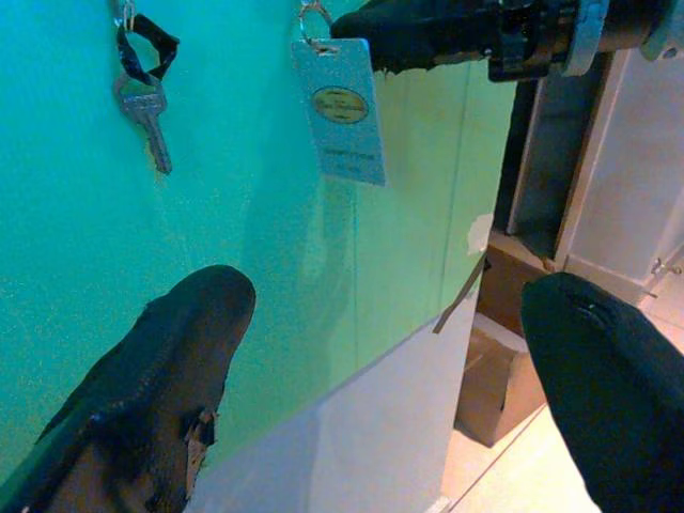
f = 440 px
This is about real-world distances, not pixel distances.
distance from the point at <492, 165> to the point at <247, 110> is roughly 285 mm
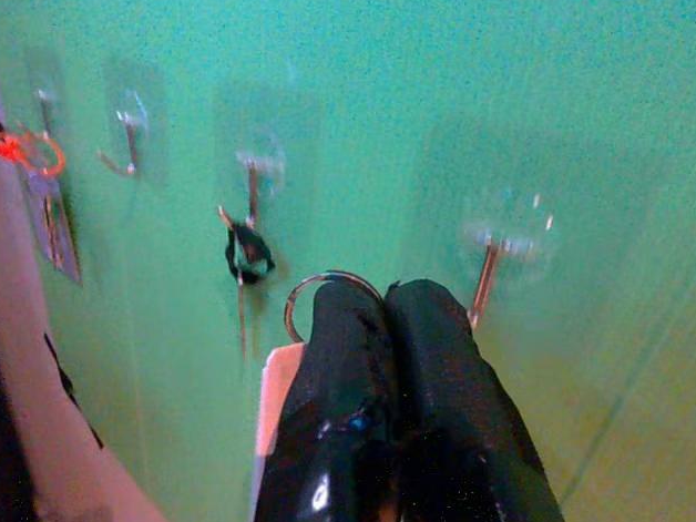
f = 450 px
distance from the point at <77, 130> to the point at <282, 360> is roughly 267 mm
